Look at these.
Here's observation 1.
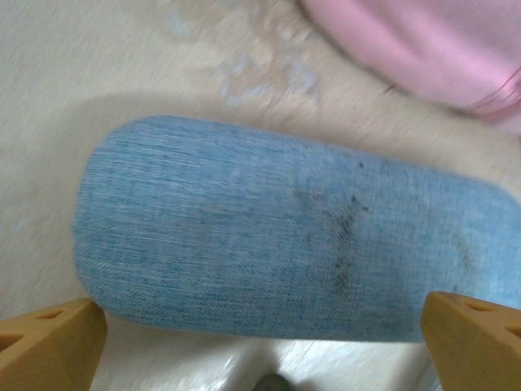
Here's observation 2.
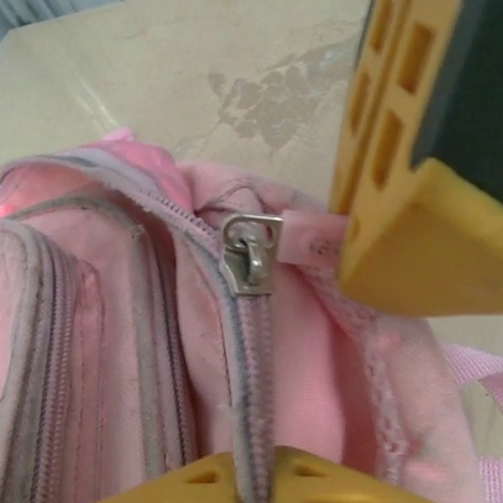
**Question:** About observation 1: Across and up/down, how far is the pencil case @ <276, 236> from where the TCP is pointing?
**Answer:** 0.003m to the right, 0.021m up

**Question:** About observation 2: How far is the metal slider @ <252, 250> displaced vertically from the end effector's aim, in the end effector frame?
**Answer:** 0.041m up

